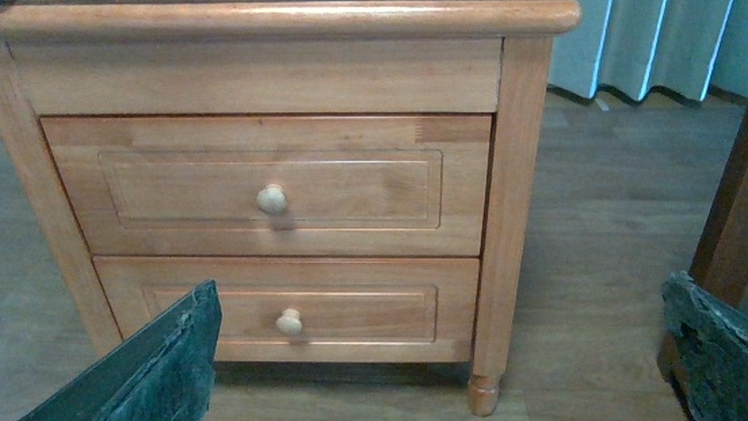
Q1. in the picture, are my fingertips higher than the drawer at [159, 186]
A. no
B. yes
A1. A

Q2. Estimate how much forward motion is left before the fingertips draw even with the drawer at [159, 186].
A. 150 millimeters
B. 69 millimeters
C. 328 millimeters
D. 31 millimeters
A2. C

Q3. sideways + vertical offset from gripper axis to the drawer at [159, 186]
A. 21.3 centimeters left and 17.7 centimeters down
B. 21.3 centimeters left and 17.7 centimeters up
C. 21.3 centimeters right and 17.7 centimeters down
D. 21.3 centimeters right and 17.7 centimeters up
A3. A

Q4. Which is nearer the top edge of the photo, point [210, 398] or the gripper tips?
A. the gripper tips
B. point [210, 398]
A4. A

